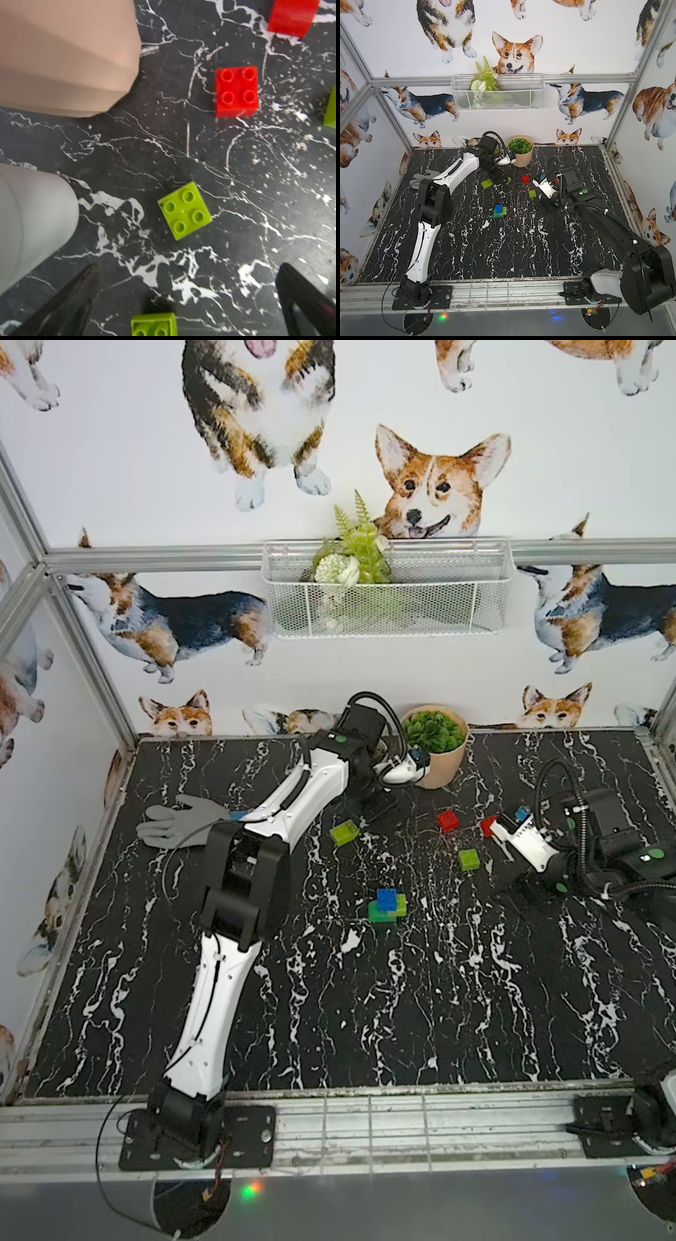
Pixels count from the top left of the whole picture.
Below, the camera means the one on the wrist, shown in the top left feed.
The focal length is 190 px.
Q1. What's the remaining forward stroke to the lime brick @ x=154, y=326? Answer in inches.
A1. It's 0.7 inches.

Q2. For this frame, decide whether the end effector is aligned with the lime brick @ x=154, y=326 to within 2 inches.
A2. no

